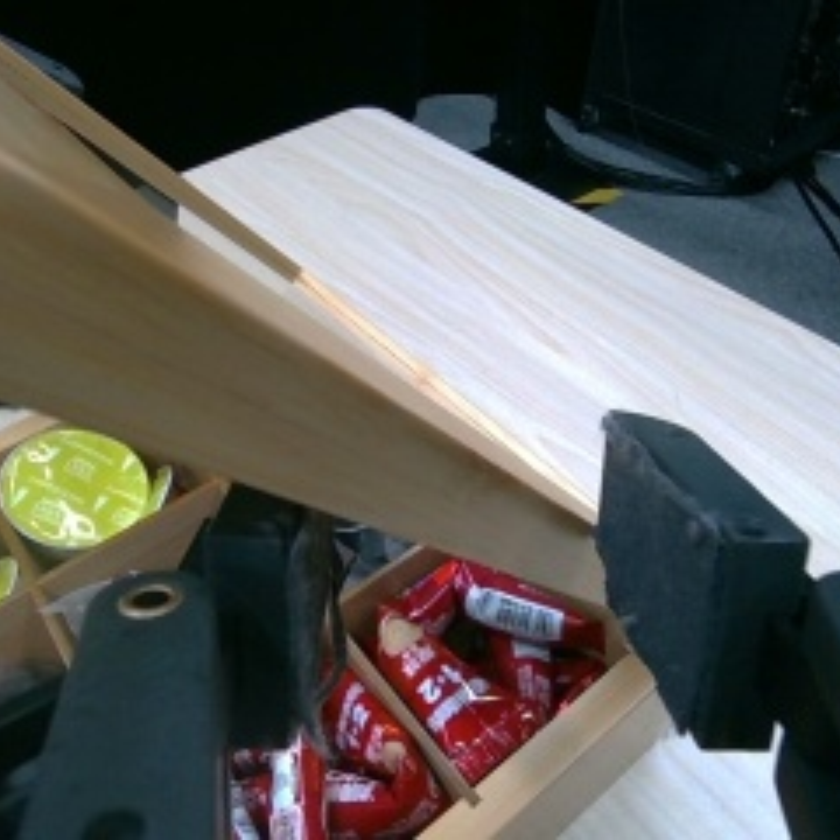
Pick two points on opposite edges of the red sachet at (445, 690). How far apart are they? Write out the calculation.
Real size ≈ 5.5 cm
Opposite edges: (379, 624), (510, 755)
Size in pixels = √((510 - 379)² + (755 - 624)²) = 185 px
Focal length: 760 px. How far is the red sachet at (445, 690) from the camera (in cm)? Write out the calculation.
Distance from the camera = focal length · real size / size in pixels = 760 · 5.5 / 185 = 22.6 cm
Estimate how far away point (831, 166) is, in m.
1.767
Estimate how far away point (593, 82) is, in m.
1.714
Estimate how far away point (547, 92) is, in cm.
160.3
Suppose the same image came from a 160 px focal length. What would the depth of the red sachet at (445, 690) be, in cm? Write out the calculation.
Distance from the camera = focal length · real size / size in pixels = 160 · 5.5 / 185 = 4.8 cm
